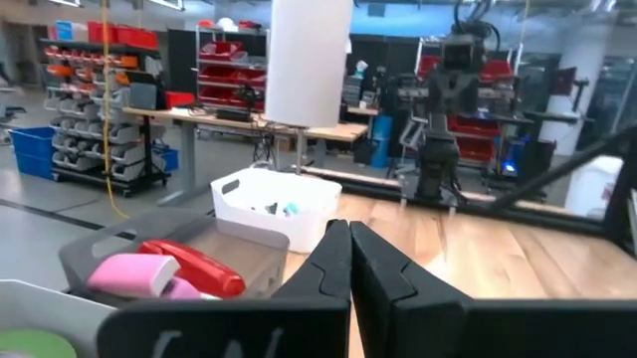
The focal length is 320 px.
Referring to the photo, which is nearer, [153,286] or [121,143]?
[153,286]

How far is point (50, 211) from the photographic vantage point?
2434 mm

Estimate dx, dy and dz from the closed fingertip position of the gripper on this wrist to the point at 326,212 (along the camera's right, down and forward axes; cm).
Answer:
(-0.1, 2.9, 40.2)

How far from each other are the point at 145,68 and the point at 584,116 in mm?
4491

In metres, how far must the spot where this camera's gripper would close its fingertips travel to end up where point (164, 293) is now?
0.20

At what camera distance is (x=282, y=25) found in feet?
1.94

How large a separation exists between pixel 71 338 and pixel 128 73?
110.92 inches

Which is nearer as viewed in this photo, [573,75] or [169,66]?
[573,75]

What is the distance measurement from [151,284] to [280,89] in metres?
0.47

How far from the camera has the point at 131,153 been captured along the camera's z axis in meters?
2.85

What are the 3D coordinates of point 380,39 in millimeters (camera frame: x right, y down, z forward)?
(787, -1889, 4237)

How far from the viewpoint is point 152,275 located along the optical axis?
23.0cm

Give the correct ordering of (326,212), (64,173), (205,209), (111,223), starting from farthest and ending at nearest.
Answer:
(64,173) > (205,209) > (111,223) > (326,212)

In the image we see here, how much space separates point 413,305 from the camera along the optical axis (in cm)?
5.5

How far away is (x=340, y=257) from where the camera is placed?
3.05 inches

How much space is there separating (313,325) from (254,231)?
0.36 metres

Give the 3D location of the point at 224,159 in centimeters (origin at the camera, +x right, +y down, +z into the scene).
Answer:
(-122.6, -28.8, 408.9)

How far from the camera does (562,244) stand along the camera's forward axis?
609 mm

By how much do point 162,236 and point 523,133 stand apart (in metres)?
4.30

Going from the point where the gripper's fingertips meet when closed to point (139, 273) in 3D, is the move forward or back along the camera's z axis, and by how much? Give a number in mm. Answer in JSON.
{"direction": "forward", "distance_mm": 129}

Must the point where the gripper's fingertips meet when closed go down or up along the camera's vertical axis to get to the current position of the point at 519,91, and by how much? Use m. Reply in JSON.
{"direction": "up", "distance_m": 0.153}

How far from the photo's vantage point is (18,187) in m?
2.82

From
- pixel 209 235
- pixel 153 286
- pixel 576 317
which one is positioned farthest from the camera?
pixel 209 235

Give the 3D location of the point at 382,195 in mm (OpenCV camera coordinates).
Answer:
(147, 32, 773)

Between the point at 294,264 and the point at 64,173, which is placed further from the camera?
the point at 64,173

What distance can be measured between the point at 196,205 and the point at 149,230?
8.490 feet

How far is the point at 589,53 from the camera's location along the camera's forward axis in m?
3.77
